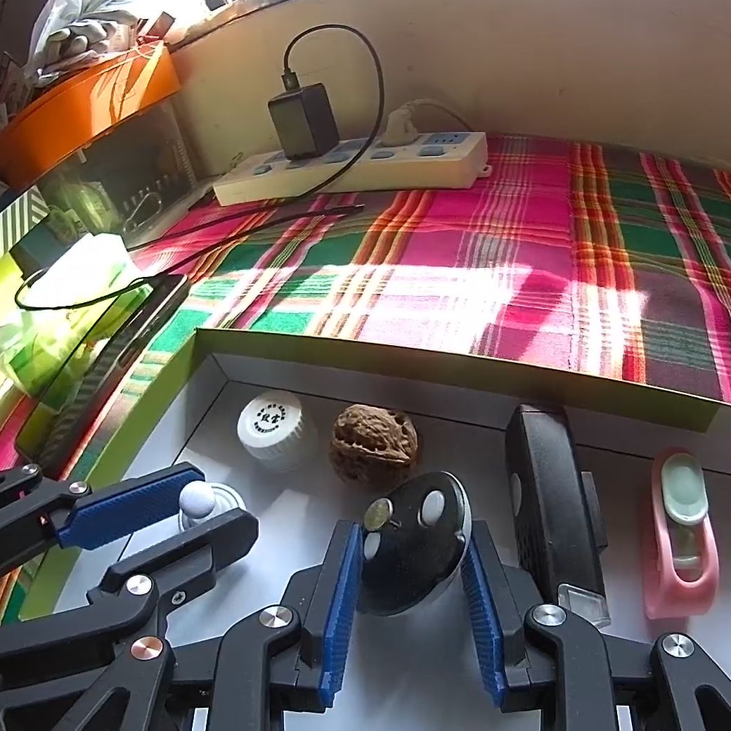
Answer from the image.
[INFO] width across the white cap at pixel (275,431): 2.5 cm
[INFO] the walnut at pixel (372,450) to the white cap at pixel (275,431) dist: 4.1 cm
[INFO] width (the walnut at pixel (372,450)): 2.9 cm
